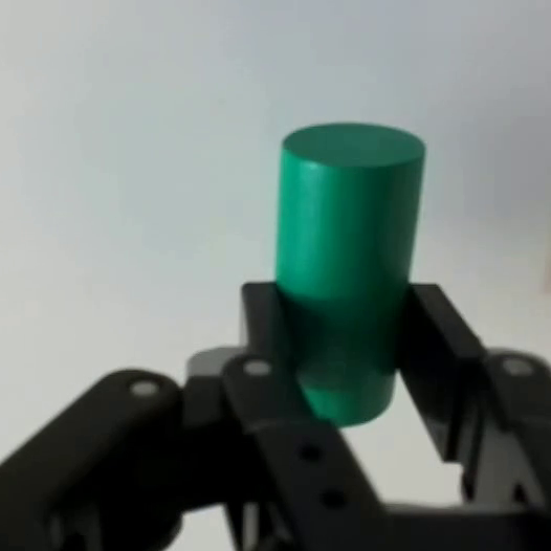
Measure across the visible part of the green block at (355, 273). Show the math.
Actual size ≈ 2.7 cm
Edge pixels: (276, 265), (408, 280)
Size in the image = √((408 - 276)² + (280 - 265)²) = 133 px
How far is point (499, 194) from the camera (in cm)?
20.3
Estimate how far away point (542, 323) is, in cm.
21.9
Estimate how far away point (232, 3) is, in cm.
18.7
